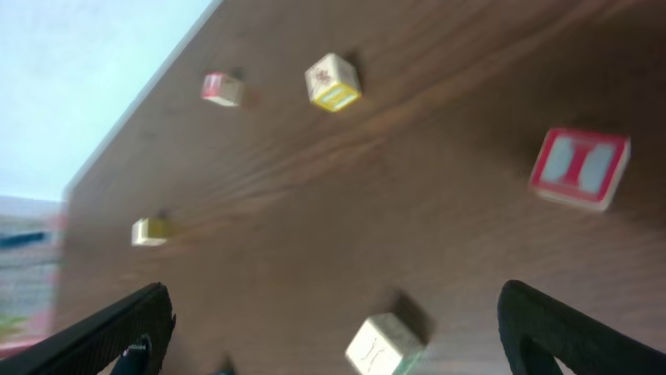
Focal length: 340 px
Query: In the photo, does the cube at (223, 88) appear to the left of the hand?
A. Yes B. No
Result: A
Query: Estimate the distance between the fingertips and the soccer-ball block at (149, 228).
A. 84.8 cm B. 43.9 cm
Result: B
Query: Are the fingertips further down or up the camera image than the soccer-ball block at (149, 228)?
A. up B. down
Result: B
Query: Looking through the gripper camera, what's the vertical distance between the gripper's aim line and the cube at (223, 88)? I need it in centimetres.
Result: Up: 1.2 cm.
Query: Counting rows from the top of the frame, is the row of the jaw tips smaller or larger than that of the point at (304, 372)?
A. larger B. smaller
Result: B
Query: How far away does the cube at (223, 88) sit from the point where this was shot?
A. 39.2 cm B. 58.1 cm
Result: A
